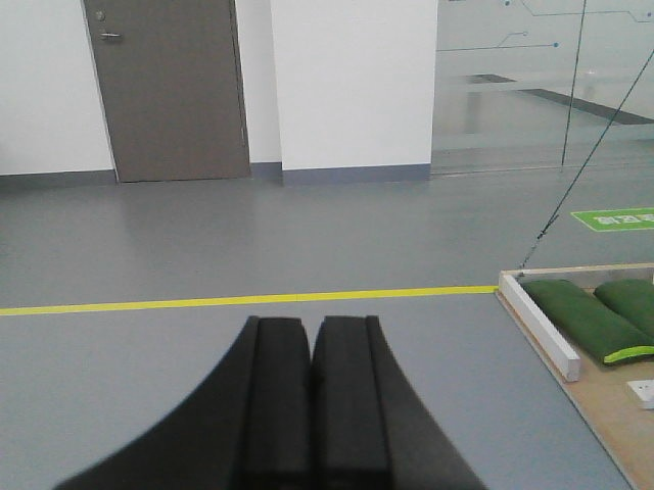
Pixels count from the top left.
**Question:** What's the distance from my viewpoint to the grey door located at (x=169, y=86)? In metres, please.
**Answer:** 3.29 m

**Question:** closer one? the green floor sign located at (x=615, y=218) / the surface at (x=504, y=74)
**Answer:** the green floor sign located at (x=615, y=218)

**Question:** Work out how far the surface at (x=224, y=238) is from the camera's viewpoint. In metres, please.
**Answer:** 2.54 m

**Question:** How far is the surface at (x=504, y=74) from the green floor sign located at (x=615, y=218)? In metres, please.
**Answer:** 1.16 m

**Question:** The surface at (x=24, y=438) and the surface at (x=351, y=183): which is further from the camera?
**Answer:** the surface at (x=351, y=183)

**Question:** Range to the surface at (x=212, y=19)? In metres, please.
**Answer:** 3.15 m

